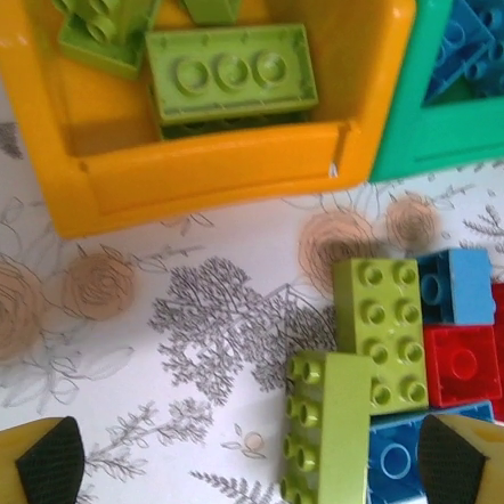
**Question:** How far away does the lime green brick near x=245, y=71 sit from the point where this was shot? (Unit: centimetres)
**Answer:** 17.2 cm

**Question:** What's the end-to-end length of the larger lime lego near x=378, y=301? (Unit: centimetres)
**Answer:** 6.3 cm

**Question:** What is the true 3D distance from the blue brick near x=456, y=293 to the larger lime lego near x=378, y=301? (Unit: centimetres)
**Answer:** 3.1 cm

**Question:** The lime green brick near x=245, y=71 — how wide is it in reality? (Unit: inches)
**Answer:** 1.3 in

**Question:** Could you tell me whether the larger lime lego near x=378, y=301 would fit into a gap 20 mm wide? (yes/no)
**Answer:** no

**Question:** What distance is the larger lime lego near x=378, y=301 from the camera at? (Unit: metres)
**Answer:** 0.185 m

